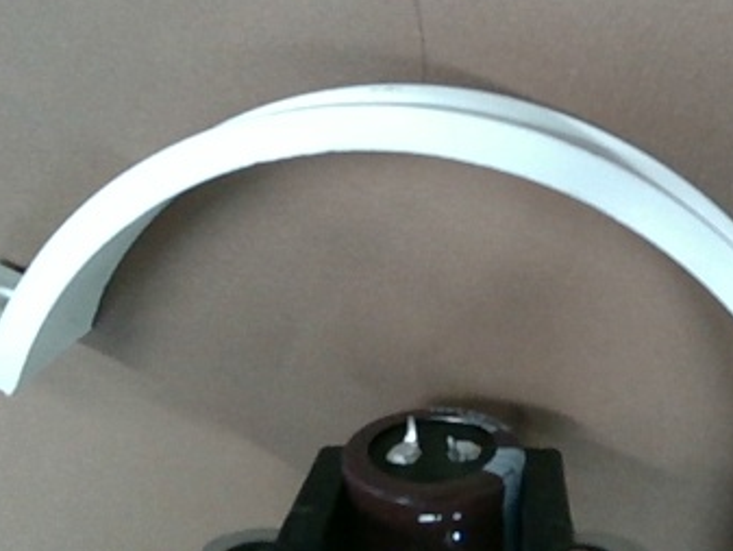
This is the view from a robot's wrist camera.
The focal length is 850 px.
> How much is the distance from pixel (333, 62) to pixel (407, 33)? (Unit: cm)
Approximately 1.4 cm
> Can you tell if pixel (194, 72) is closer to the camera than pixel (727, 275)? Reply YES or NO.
NO
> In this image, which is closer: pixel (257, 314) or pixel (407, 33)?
Pixel (407, 33)
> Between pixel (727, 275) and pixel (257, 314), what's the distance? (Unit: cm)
Approximately 9.1 cm
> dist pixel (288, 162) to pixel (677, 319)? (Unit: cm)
Approximately 7.6 cm
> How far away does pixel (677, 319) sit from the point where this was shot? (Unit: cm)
Approximately 14.7 cm
